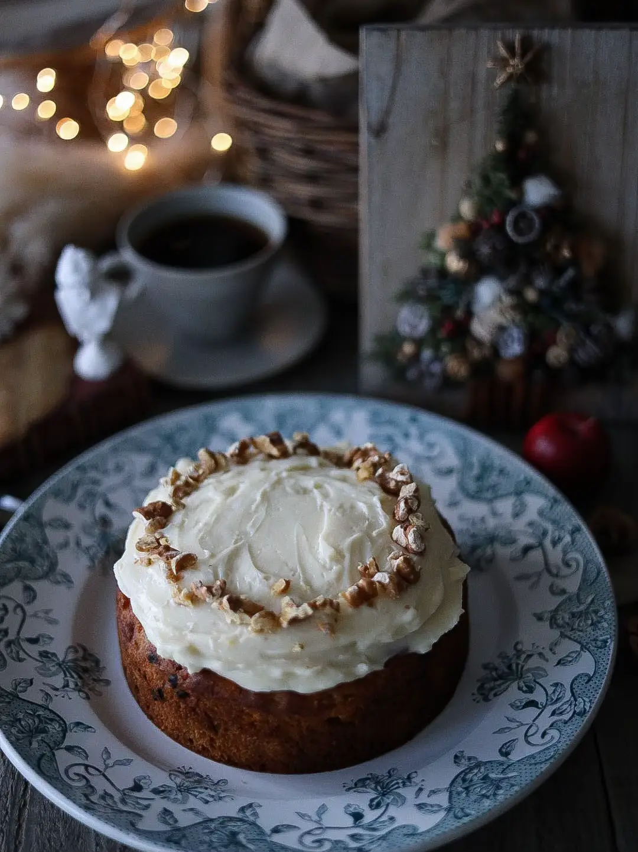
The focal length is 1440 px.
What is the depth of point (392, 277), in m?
0.889
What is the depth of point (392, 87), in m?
0.827
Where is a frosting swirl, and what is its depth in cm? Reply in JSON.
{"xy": [302, 552], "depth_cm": 70.8}
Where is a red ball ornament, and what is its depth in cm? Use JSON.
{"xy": [570, 451], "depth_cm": 83.2}
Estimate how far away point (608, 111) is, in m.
0.817
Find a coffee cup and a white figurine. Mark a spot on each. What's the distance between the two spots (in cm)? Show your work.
Coffee cup: pixel (200, 256), depth ≈ 94.9 cm
White figurine: pixel (88, 312), depth ≈ 88.7 cm
Offset across the image ≈ 7.6 cm
Depth offset = 94.9 - 88.7 = 6.2 cm
Straight-line distance = √(offset across the image² + depth offset²) = √(7.6² + 6.2²) = 9.8 cm
